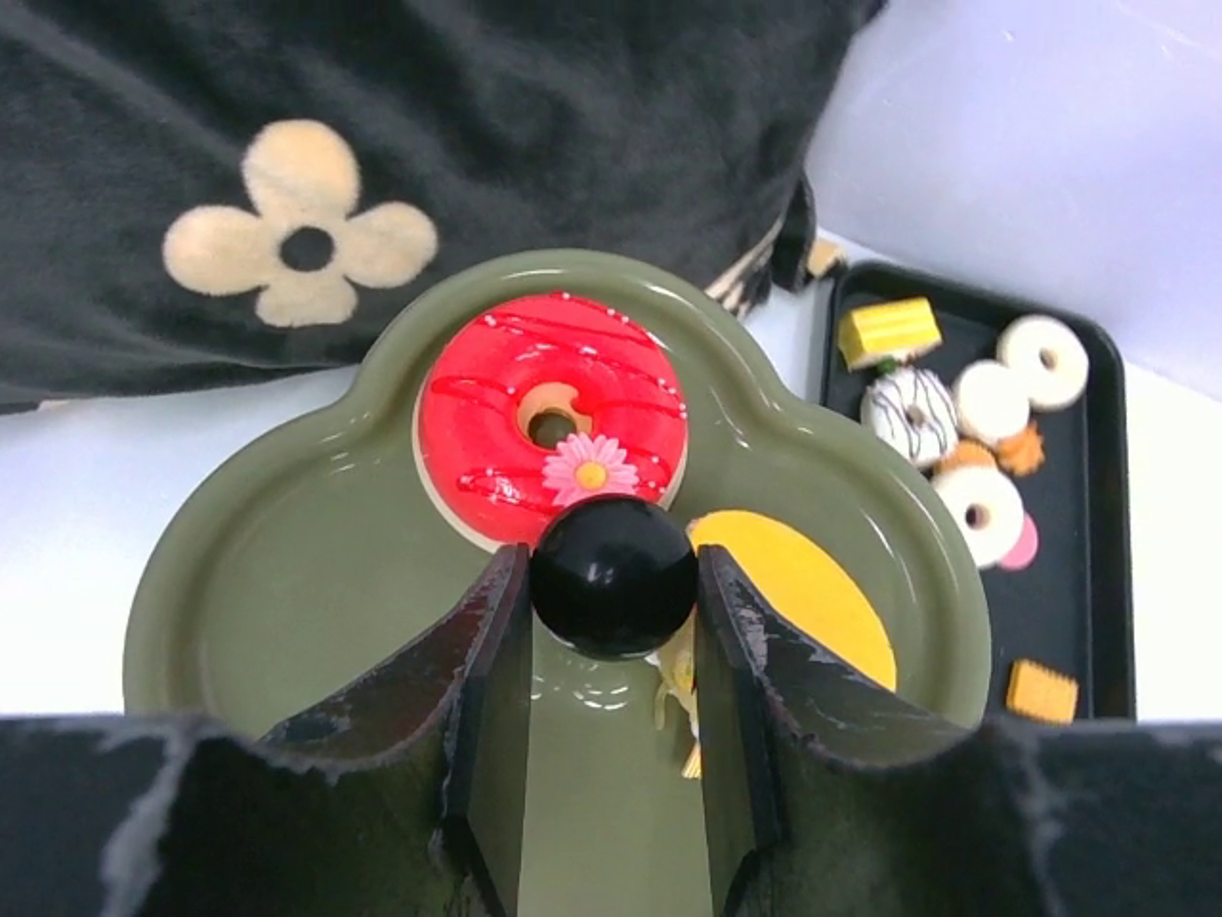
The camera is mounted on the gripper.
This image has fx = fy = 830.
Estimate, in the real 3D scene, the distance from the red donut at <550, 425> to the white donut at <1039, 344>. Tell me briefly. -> Close to 510 mm.
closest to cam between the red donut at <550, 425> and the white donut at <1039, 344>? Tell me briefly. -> The red donut, I think.
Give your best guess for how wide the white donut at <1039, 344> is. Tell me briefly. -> Just about 70 mm.
